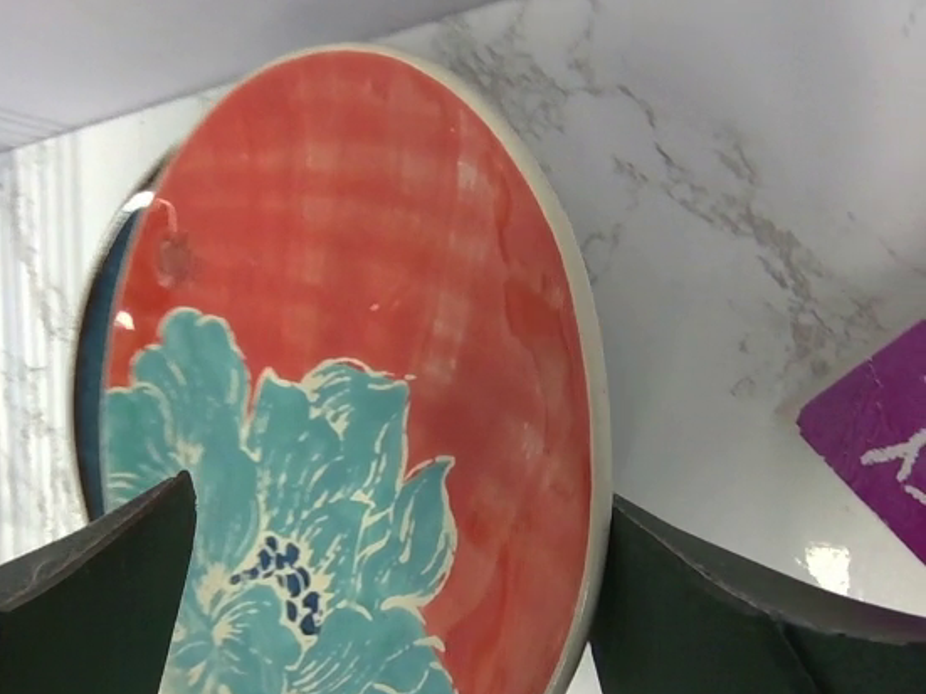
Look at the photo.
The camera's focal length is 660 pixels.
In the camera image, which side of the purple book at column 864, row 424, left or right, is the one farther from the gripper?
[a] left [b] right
b
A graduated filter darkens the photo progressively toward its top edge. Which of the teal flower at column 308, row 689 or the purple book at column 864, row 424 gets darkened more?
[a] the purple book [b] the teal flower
a
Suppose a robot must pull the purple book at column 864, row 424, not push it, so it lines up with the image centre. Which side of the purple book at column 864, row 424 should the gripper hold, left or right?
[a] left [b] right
a
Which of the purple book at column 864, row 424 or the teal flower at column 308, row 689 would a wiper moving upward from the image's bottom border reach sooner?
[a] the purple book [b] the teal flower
b
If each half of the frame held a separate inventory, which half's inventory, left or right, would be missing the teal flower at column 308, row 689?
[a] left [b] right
b
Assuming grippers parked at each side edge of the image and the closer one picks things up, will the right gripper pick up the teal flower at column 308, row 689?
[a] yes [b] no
b
